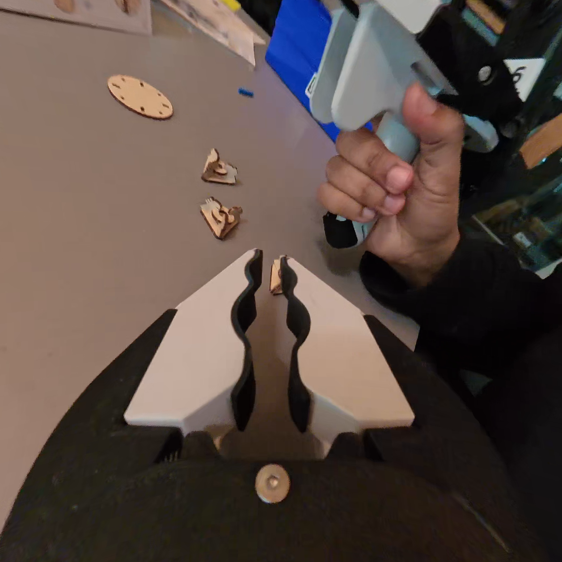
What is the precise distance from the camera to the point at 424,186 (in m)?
0.19

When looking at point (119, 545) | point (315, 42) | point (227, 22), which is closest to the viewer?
point (119, 545)

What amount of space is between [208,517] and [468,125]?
21.1 centimetres

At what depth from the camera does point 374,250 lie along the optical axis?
0.759 ft

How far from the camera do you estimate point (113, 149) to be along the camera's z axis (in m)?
0.21

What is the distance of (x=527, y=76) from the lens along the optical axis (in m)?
0.18

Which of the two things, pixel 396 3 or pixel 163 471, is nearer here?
pixel 163 471

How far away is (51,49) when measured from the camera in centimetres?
23.8

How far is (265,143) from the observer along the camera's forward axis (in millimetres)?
347

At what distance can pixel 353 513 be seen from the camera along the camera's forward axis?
46 millimetres

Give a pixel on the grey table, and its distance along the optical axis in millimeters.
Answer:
[43, 238], 153 millimeters

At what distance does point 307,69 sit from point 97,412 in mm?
546

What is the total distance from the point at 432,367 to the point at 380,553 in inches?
11.08

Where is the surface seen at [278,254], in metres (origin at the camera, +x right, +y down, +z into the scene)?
(-0.002, -0.022, 0.247)

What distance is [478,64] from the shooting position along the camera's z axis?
0.453ft

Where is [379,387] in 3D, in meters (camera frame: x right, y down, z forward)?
(0.024, 0.026, 0.071)

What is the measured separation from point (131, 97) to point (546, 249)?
5133mm

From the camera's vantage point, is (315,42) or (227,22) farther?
(227,22)

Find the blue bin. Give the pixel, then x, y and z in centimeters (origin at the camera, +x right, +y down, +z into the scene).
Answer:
(298, 61), at (2.8, -35.0, 47.1)
